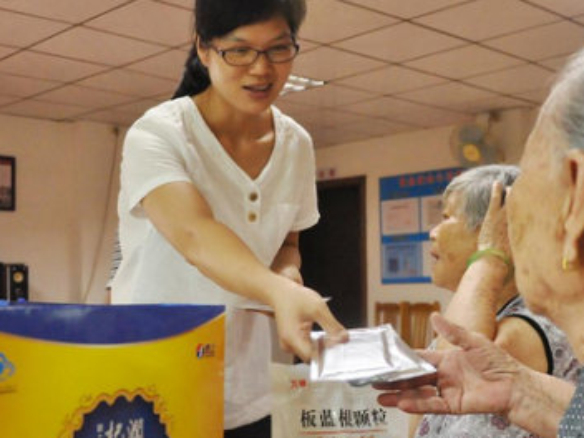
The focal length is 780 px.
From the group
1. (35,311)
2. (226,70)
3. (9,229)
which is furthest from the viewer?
(9,229)

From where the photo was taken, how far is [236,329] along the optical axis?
139 cm

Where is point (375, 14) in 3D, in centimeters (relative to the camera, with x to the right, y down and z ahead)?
(45, -109, 417)

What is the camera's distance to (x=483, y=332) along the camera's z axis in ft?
5.07

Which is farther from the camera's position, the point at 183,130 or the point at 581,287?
the point at 183,130

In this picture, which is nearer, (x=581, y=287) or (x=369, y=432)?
(x=581, y=287)

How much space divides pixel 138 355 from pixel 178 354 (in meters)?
0.06

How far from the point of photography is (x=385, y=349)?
949 millimetres

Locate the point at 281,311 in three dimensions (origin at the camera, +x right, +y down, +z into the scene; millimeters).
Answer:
(-14, 127, 1069)

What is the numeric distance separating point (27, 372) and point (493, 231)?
1248 mm

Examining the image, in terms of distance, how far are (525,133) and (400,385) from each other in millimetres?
5448

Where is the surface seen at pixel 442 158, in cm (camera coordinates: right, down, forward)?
(136, -55, 697)

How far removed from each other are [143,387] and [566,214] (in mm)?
471

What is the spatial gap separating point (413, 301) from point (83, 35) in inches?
151

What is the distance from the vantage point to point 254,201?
4.78 feet

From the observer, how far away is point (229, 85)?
140cm

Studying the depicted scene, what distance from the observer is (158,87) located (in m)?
5.70

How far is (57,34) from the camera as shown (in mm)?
4544

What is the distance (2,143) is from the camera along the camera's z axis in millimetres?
6709

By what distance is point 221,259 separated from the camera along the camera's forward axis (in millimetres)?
1215

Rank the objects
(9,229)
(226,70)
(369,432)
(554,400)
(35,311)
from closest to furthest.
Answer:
(35,311) → (369,432) → (554,400) → (226,70) → (9,229)

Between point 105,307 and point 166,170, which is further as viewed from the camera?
point 166,170

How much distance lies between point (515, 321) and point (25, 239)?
233 inches
